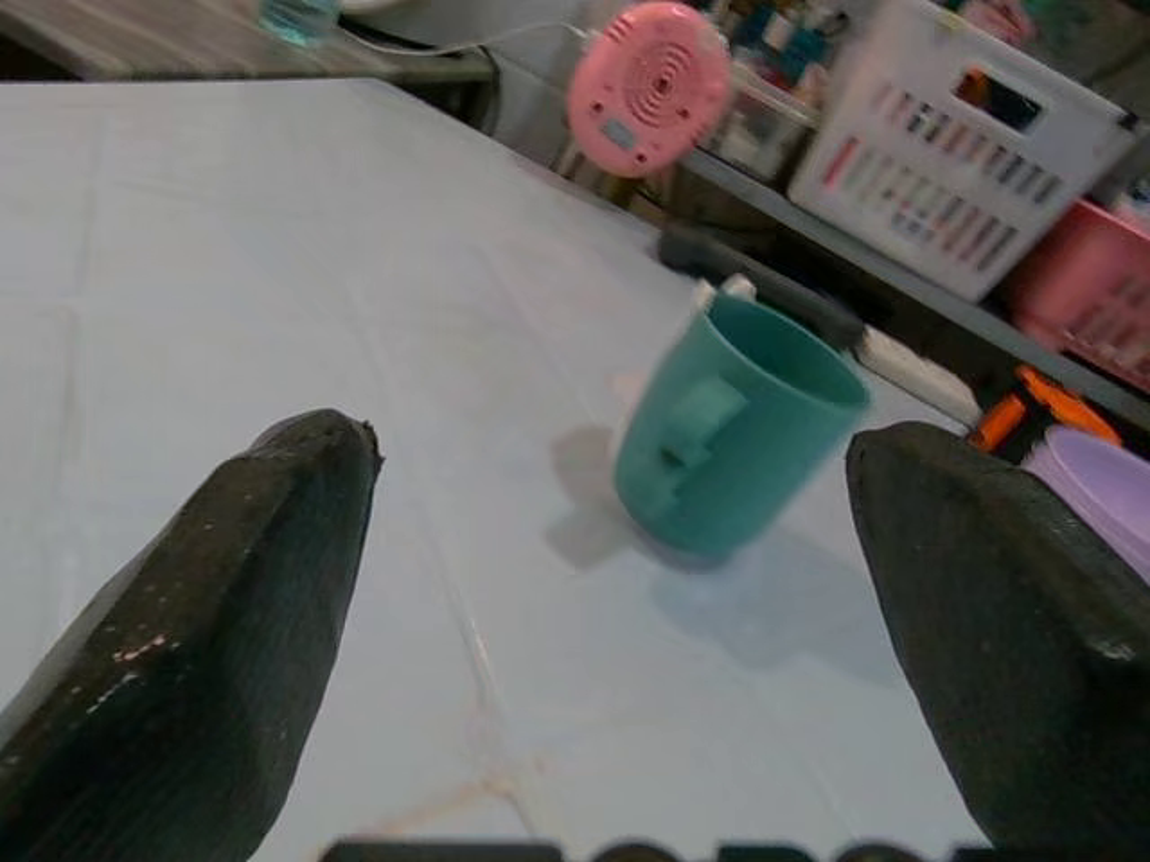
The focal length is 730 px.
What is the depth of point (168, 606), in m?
0.059
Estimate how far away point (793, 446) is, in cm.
27.2
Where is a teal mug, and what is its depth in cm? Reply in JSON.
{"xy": [748, 403], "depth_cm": 26.6}
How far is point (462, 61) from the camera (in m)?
0.967
